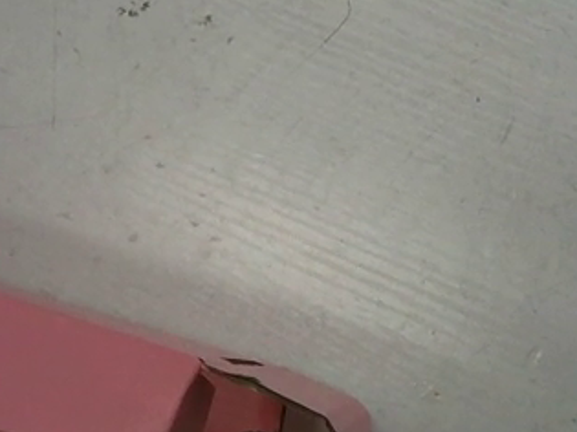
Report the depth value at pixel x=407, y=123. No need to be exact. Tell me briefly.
Close to 0.23 meters.
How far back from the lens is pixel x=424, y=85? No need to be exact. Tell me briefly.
0.23 meters from the camera.
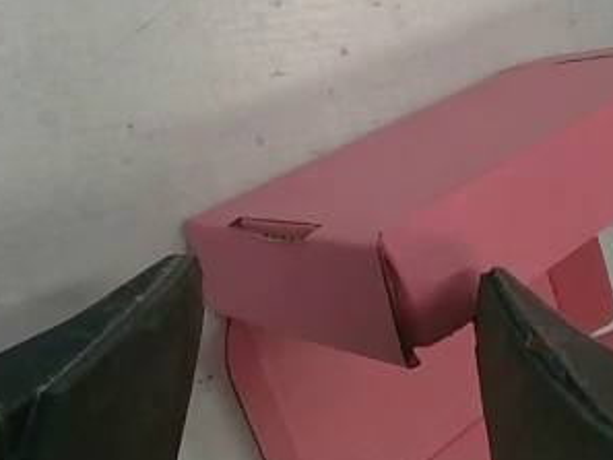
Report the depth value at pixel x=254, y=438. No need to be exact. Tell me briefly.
Close to 0.22 meters.
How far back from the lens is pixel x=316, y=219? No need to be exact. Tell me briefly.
0.17 meters from the camera.
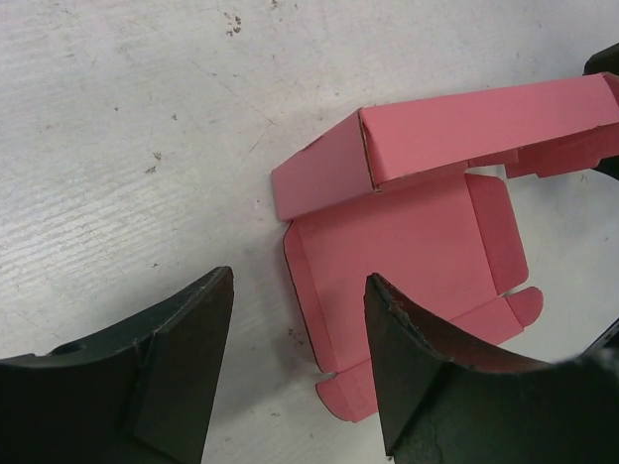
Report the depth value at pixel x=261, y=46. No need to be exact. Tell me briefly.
Close to 0.19 meters.
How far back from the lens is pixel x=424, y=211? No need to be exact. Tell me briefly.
0.22 meters from the camera.
